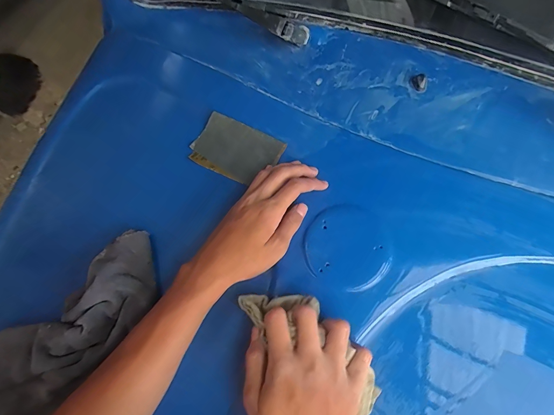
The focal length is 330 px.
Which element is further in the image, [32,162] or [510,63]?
[32,162]

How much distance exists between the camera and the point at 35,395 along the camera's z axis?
36.3cm

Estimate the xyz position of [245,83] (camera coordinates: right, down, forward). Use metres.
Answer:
(-0.042, -0.170, 0.448)

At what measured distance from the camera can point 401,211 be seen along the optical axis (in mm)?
353

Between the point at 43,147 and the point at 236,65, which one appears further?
the point at 43,147

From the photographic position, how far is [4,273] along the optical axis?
54.2cm

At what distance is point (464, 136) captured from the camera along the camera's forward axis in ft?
1.220

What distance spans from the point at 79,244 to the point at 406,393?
579 mm

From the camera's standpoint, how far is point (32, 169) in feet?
1.658

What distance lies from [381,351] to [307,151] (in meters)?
0.234

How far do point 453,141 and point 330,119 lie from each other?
145 millimetres

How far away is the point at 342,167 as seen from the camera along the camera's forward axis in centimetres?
38.2

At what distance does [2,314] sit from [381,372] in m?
0.618

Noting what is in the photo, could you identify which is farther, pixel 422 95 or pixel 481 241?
pixel 422 95

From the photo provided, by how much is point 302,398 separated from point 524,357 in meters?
0.224

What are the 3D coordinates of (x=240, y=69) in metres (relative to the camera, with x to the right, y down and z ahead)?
(-0.050, -0.193, 0.457)

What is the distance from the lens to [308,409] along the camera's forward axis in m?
0.267

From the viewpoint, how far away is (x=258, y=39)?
0.451 m

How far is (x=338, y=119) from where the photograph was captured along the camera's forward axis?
0.402 meters

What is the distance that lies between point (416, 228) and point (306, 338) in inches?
6.54

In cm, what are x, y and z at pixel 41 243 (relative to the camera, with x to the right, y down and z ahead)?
(-39.5, 6.0, 56.0)

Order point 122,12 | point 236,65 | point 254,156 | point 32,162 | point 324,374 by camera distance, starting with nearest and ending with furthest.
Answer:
point 324,374
point 254,156
point 236,65
point 32,162
point 122,12

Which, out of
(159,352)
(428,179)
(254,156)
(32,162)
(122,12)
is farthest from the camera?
(122,12)
